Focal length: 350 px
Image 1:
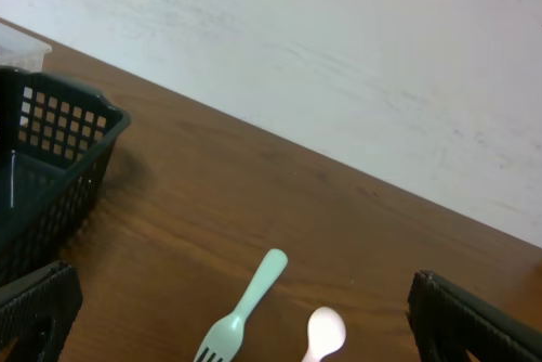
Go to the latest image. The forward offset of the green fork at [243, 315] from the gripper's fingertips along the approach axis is 0.143 metres.
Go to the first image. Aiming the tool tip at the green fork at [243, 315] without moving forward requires 0.001 metres right and 0.165 metres down.
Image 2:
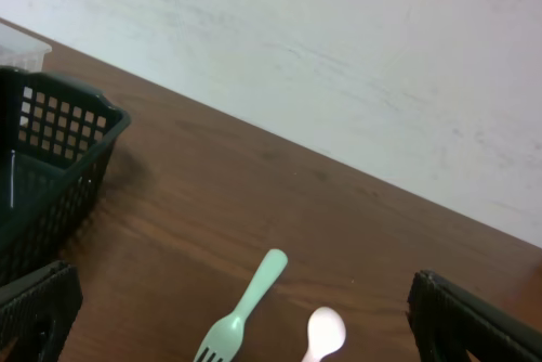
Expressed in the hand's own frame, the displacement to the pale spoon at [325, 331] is 0.073 metres right, 0.190 metres down and 0.149 metres forward.
